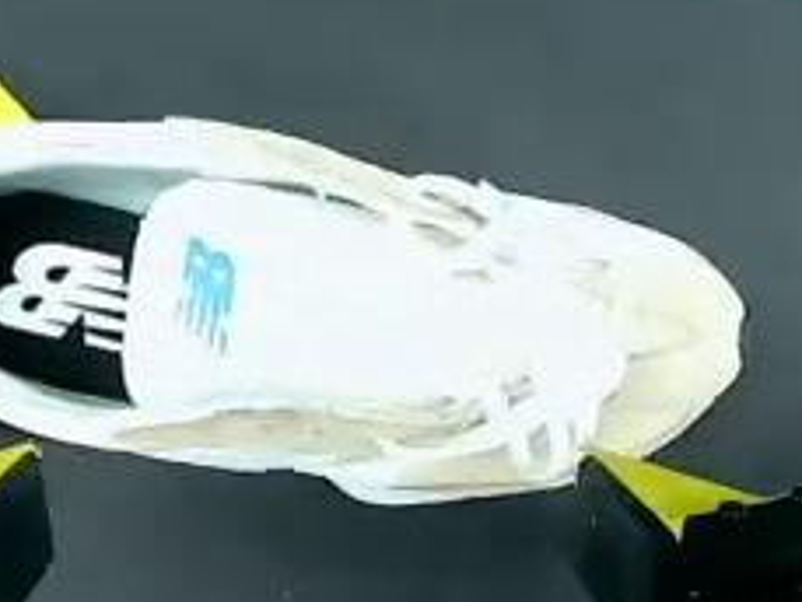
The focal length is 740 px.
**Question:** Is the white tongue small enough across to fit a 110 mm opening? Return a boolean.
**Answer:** True

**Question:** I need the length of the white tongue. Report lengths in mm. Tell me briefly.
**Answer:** Roughly 88 mm.

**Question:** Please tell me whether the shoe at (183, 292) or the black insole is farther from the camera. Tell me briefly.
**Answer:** The more distant is the black insole.

